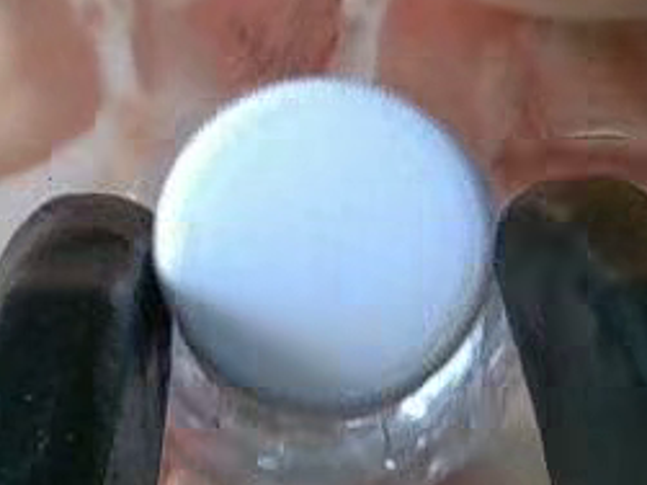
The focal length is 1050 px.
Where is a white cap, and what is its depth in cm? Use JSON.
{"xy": [323, 220], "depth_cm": 9.4}
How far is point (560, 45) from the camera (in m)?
0.229
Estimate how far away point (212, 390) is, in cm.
9.6
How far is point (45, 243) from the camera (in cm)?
9.1
